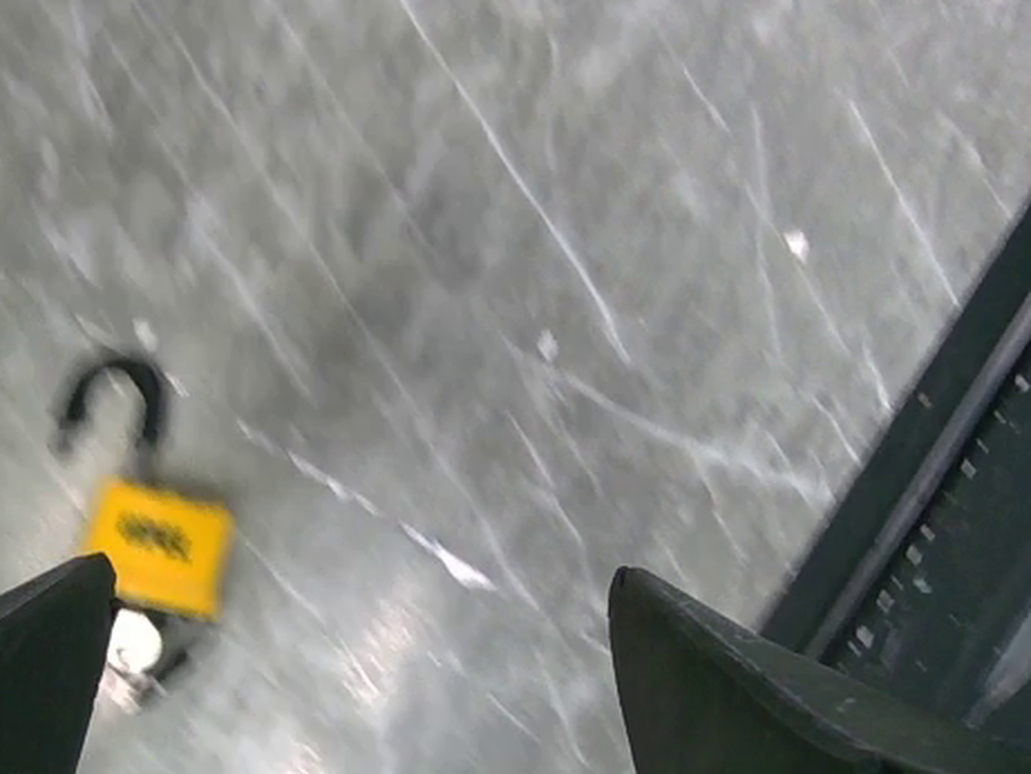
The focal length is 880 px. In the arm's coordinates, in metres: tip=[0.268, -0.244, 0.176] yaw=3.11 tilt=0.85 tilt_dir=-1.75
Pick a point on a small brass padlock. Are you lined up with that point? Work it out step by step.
Small brass padlock: pixel (166, 540)
Where the gripper would land, going straight down: (308, 508)
Offset right in the image ~ -0.047 m
Offset up in the image ~ -0.007 m
Image right, in the arm's axes = (cos(yaw), sin(yaw)) = (cos(3.11), sin(3.11)) = (-1.000, 0.032)
Image up, in the arm's axes = (-sin(yaw), cos(yaw)) = (-0.032, -1.000)
Move = offset right * image right + offset up * image up = -0.047 * (-1.000, 0.032) + (-0.007) * (-0.032, -1.000) = (0.047, 0.005) m
Goal = tip + move = (0.268, -0.244) + (0.047, 0.005) = (0.315, -0.239) m
Length of the move = sqrt(0.047**2 + 0.005**2) = 0.047 m
Lined up (within 0.02 m)? 0.047 >= 0.02, so no
